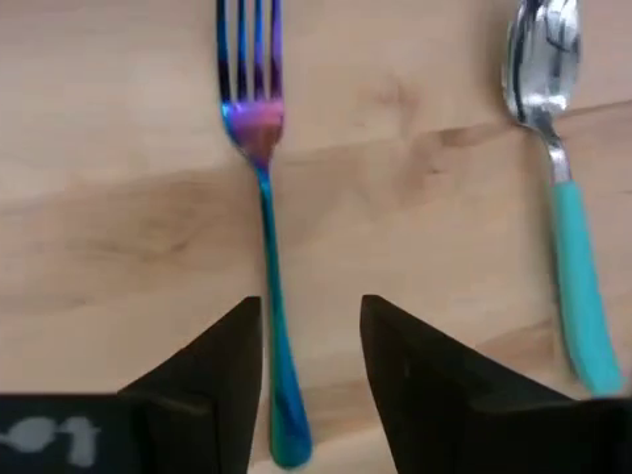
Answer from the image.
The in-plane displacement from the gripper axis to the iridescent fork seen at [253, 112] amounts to 20 millimetres to the left and 46 millimetres up.
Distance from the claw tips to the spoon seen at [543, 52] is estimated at 149 millimetres.
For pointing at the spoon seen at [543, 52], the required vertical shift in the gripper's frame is up.
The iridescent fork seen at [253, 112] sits 90 millimetres from the gripper's fingertips.
